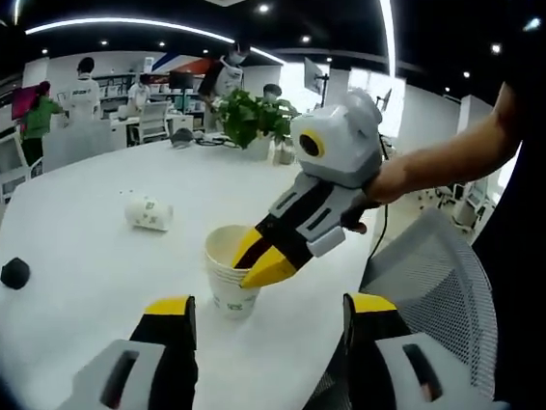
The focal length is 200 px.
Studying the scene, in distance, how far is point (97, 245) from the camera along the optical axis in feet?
0.919

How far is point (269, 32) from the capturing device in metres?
3.447

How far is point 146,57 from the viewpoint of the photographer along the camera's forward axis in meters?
3.300

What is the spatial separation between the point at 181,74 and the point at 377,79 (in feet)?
15.866

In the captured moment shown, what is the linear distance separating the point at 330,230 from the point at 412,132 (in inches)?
223.17

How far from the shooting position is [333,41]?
3.458 meters

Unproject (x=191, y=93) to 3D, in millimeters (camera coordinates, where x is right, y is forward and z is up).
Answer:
(-2272, 4761, 3128)

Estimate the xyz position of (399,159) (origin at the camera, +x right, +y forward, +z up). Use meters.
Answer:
(0.148, 0.200, 0.052)

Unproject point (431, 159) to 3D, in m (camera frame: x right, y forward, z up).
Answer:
(0.195, 0.189, 0.054)

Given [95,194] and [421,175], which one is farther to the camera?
[95,194]

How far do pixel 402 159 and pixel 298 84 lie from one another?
6.077 m

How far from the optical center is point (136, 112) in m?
2.983

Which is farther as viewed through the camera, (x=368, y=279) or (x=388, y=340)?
(x=368, y=279)

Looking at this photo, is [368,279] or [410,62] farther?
[410,62]

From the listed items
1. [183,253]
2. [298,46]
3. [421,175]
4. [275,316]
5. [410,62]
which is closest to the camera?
[421,175]

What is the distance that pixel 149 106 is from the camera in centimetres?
224.2

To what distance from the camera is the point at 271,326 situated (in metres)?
0.233

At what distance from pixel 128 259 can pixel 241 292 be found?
0.231 m

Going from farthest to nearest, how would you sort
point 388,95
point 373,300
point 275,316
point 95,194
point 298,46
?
point 298,46 > point 388,95 > point 95,194 > point 275,316 > point 373,300

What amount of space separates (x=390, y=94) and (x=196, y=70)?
17.869ft

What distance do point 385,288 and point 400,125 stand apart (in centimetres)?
553.7

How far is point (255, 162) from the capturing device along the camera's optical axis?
2.765ft

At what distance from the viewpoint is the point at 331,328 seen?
0.235 metres
